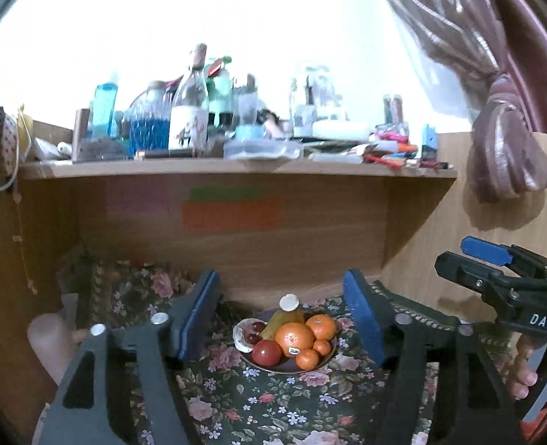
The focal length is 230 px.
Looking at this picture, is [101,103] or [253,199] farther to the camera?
[253,199]

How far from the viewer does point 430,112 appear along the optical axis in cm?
42.7

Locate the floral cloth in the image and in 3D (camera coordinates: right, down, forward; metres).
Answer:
[267, 402], at (-0.012, 0.269, 0.264)

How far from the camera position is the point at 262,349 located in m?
0.328

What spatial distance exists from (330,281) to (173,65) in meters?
0.642

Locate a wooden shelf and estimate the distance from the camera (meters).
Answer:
(237, 167), 0.243 meters

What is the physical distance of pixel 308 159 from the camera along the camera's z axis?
0.270m

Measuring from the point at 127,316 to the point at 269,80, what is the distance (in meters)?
0.545

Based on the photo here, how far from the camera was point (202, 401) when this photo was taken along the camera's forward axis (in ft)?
0.823

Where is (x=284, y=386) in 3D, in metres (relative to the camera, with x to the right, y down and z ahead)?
(0.014, 0.263, 0.297)

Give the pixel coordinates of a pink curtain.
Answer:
(506,140)

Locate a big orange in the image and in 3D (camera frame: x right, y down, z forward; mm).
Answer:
(294,338), at (33, 194, 348)

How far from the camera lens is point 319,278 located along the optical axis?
561 millimetres

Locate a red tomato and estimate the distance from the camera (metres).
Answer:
(266, 351), 0.324 metres

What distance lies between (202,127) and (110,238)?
0.342 m

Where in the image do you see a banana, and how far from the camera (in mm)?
(278,319), 426 mm

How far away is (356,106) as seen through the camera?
50.4 centimetres

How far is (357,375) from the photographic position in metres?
0.304

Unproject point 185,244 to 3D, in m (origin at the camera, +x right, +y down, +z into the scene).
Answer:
(-0.185, 0.046, 0.456)

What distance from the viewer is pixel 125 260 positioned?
415 millimetres

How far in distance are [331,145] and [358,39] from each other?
46.7 cm

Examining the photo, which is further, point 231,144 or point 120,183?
point 120,183

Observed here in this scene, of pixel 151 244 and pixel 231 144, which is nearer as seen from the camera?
pixel 231 144
